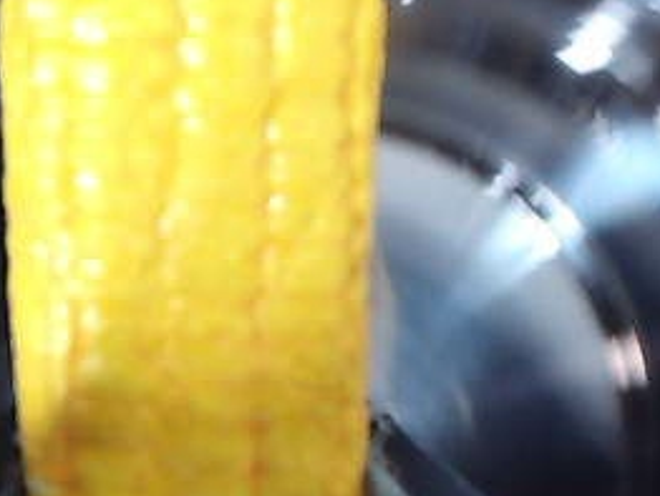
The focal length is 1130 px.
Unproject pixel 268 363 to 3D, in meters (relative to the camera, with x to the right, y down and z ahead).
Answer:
(-0.006, 0.011, 0.109)

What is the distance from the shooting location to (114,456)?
108 mm

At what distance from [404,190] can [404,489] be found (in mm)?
148

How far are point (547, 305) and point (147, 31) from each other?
17.3 centimetres

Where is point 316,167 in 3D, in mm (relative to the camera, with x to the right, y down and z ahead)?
(-1, -8, 109)

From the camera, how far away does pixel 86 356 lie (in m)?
0.11

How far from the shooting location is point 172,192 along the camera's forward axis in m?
0.10

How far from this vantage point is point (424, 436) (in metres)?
0.26

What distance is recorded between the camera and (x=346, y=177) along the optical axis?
111 mm

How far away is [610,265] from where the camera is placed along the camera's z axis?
10.14 inches

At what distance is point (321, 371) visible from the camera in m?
0.11

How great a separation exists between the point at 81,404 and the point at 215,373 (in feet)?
0.04

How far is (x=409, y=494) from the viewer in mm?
118

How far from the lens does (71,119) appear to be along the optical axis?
104mm

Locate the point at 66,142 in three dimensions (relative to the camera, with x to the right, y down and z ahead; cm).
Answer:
(-2.5, -1.0, 10.5)
